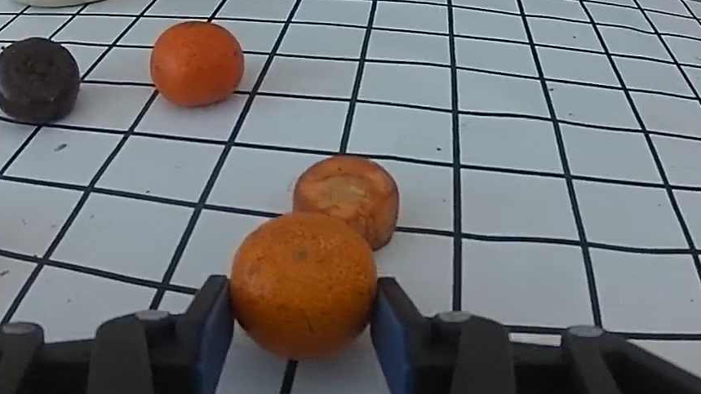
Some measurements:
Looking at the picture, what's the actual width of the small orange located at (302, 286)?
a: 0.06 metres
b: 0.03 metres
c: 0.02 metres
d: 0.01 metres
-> b
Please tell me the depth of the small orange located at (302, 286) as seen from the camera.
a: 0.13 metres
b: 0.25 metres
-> a
